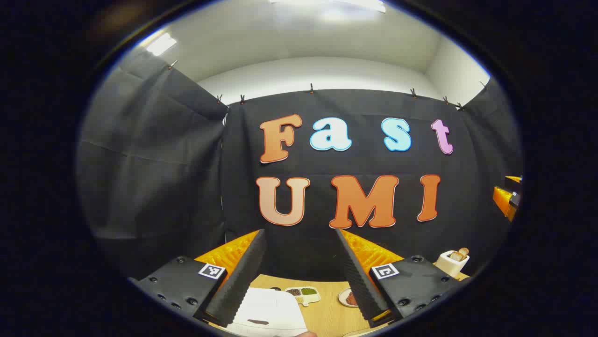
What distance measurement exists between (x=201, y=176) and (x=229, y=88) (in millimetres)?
1798

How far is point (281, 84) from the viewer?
5.621 feet

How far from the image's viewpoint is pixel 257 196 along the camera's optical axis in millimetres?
918

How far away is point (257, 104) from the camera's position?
104.5cm

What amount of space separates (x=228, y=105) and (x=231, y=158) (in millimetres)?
573

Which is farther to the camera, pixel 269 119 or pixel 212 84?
pixel 212 84

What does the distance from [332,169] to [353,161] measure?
0.124m

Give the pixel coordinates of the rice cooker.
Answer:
(268, 311)

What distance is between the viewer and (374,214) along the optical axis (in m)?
0.652

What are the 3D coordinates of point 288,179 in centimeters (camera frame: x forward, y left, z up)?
(84.7, 5.1, -6.1)

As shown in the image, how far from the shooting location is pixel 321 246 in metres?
0.687

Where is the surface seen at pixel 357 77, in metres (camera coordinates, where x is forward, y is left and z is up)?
(1.578, -0.829, 1.457)

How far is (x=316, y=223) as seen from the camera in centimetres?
73.5

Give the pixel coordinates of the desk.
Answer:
[327, 313]

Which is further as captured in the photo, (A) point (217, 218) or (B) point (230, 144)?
(B) point (230, 144)

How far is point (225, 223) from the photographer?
3.037 ft

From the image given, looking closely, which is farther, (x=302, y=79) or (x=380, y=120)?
(x=302, y=79)

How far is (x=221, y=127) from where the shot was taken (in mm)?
1038

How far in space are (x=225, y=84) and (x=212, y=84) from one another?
12.58 inches
